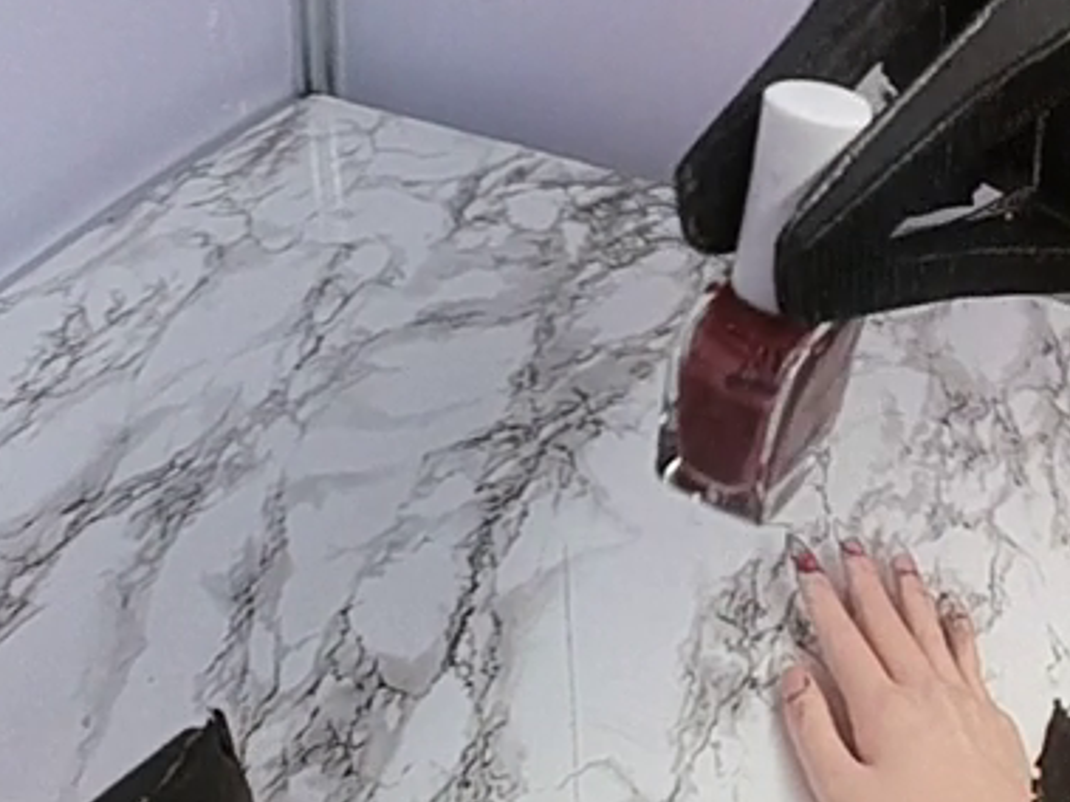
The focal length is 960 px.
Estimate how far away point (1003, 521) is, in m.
0.447
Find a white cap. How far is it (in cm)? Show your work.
Position in the image: (811, 120)
Endpoints: (732, 283), (828, 81)
Size in pixels = √((828 − 732)² + (283 − 81)²) = 224 px
Actual size ≈ 3.1 cm
Depth = focal length × actual size ÷ size in pixels = 960 × 3.1 ÷ 224 = 13.3 cm
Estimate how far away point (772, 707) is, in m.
0.358
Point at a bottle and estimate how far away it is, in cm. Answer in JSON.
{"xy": [760, 376], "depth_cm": 13.4}
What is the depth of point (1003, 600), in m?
0.405
